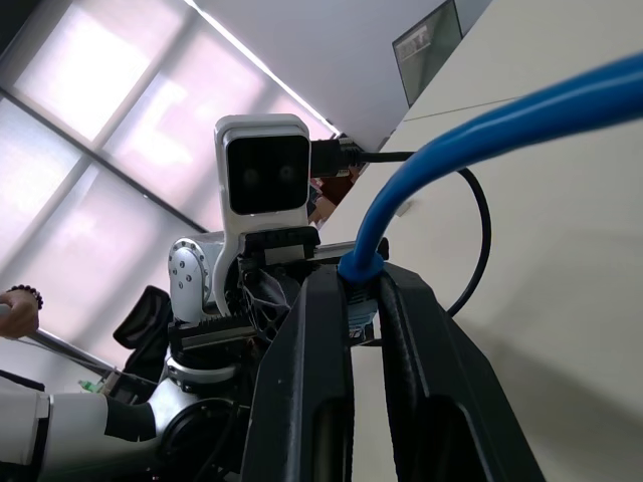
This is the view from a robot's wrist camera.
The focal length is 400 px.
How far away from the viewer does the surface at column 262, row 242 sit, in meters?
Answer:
The depth is 0.190 meters.
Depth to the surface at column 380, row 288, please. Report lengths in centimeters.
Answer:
I'd say 8.8 centimeters.
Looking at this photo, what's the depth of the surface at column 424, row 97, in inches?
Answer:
The camera is 28.8 inches from the surface at column 424, row 97.
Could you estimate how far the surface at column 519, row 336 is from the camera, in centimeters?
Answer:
Somewhere near 25.8 centimeters.
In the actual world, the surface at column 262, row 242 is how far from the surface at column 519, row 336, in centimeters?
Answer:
Best guess: 18.4 centimeters.
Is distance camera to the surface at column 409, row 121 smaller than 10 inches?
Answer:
no
